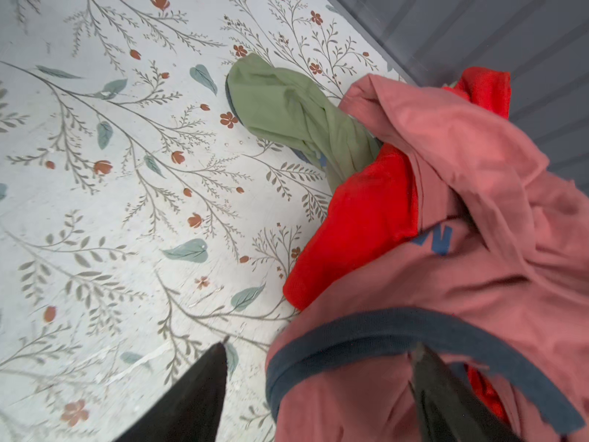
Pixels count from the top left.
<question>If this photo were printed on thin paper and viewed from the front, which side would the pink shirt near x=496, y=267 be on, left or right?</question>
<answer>right</answer>
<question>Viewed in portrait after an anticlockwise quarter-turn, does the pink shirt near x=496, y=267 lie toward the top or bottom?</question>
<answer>top</answer>
